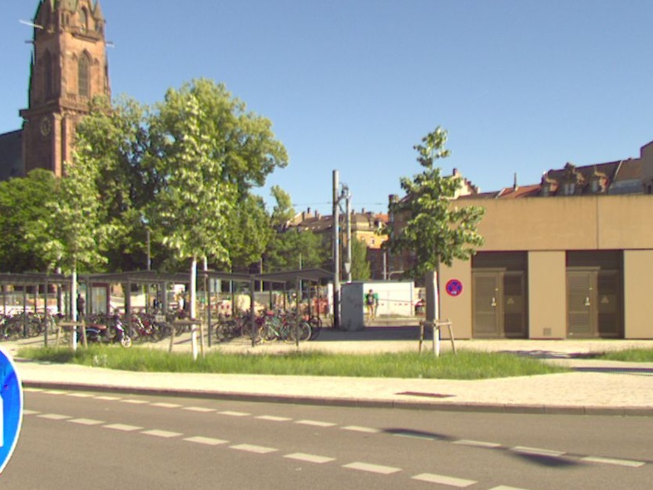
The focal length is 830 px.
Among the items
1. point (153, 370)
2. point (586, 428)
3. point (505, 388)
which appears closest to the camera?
point (586, 428)

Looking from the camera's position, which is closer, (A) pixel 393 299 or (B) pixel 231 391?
(B) pixel 231 391

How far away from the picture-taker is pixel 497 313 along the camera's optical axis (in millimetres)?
27706

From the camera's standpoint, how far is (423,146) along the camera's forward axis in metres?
20.9

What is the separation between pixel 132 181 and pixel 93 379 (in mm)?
60712

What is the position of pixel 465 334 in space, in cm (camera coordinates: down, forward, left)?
(284, 2741, -450)

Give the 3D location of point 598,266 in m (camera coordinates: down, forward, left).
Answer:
(0.71, 27.61, -8.82)

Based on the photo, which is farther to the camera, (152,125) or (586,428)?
(152,125)

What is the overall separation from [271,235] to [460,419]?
66.2 metres

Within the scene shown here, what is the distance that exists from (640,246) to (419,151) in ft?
33.5

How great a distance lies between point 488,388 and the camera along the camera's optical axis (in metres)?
14.0

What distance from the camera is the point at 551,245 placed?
27.4 m

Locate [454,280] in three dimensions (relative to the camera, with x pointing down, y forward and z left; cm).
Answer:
(117, 2759, -417)

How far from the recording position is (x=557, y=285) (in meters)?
27.4

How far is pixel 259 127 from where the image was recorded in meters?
71.0

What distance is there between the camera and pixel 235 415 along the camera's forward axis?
10.7m

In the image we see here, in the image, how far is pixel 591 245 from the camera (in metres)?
27.3

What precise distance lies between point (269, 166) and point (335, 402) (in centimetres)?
6234

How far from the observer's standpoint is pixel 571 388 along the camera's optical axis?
13.9m

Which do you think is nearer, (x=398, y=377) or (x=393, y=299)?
(x=398, y=377)

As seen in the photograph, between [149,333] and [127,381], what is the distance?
16086 mm

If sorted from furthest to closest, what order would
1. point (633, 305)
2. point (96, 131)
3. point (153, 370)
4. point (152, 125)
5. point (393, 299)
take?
point (152, 125) > point (96, 131) > point (393, 299) > point (633, 305) > point (153, 370)

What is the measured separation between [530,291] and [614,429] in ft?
59.4
